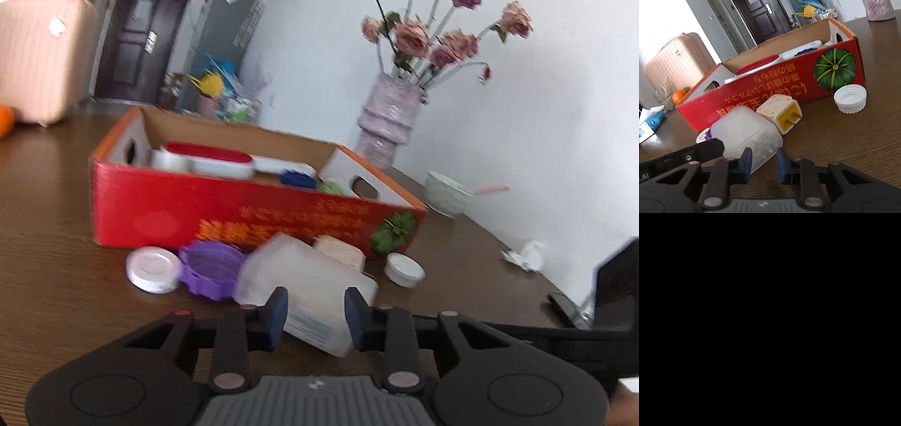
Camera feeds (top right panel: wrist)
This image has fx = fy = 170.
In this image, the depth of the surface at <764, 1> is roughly four hundred ten centimetres.
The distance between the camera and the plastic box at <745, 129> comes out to eighteen centimetres.
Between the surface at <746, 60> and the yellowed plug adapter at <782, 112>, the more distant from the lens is the surface at <746, 60>.
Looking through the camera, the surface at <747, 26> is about four hundred fifty-five centimetres away.
